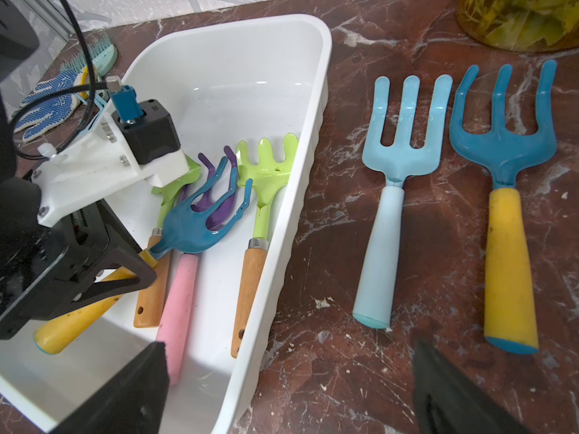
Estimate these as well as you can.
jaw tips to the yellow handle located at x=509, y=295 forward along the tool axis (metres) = 0.061
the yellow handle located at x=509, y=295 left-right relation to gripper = right
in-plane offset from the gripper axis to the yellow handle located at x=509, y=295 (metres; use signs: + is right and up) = (0.140, -0.033)
